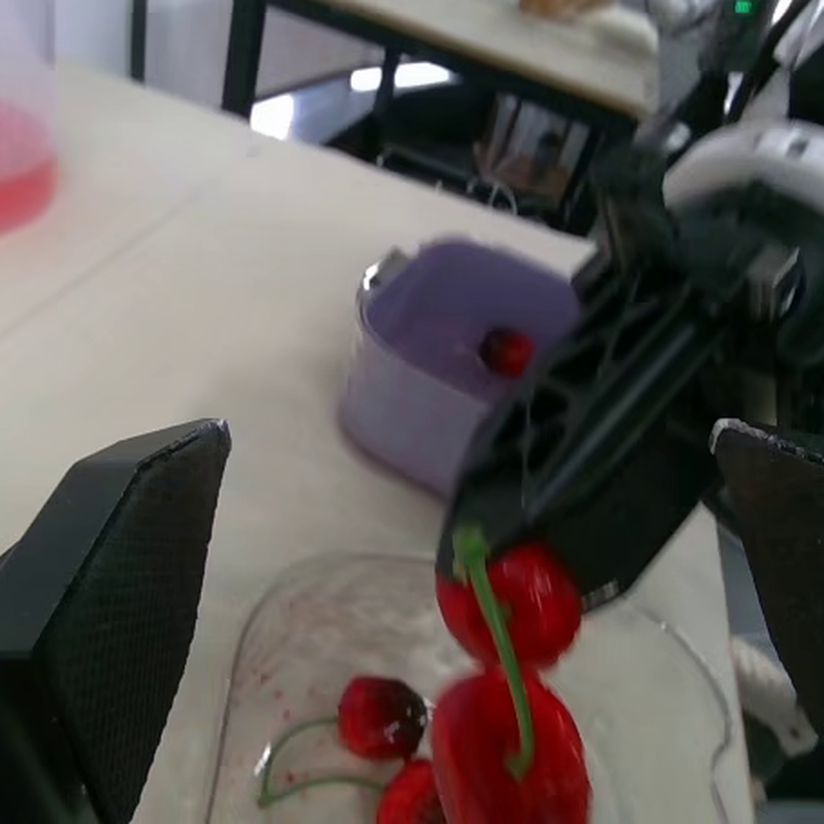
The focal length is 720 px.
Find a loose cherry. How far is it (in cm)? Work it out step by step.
Location: (506, 350)
Endpoints: (493, 372), (517, 331)
Size in the image = √((517 − 493)² + (372 − 331)²) = 48 px
True size ≈ 2.8 cm
Distance = focal length × true size / size in the image = 720 × 2.8 / 48 = 42.0 cm
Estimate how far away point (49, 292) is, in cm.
40.1
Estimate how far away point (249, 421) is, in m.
0.36
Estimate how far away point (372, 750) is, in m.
0.23
